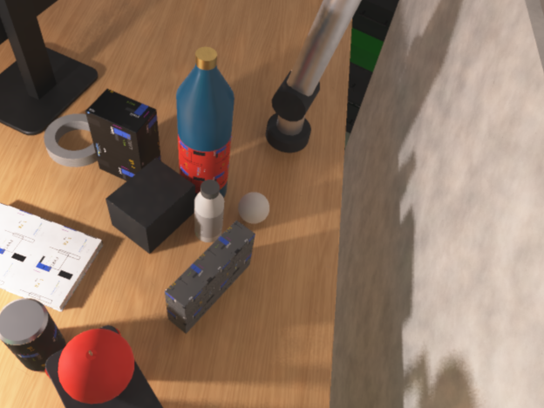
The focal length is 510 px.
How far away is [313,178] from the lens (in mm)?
1018

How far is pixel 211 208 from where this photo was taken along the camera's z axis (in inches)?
32.50

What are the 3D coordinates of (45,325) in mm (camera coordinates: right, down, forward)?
(-299, 160, 664)

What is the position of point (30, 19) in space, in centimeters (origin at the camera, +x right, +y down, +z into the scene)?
(-43.5, -33.1, 92.4)

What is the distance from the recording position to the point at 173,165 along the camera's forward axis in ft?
3.260

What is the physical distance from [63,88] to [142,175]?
344mm

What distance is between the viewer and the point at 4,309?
2.183ft

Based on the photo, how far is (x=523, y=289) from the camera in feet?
1.761

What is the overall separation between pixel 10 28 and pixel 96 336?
630mm

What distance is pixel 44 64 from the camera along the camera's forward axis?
1.008 m

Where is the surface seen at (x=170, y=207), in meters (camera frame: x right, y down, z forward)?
(-0.168, 0.007, 0.840)

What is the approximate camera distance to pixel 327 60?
0.875m

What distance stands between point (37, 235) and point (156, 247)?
19.6 centimetres

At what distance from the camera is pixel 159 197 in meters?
0.847

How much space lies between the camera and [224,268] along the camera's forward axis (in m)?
0.772

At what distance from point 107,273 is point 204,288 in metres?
0.203

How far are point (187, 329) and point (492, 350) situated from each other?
0.439m
